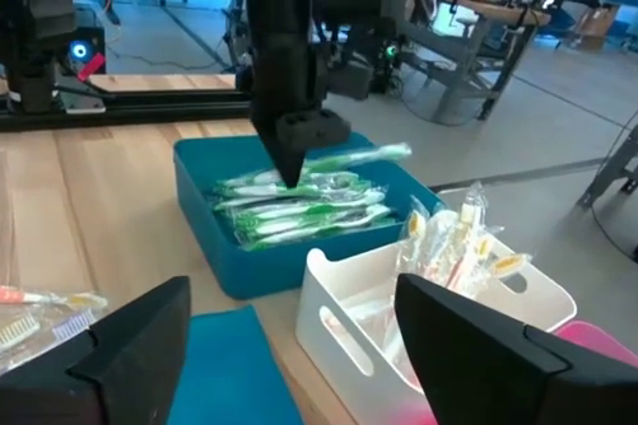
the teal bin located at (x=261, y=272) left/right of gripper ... left
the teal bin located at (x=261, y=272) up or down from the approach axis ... down
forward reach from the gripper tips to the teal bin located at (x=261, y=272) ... 22.3 centimetres
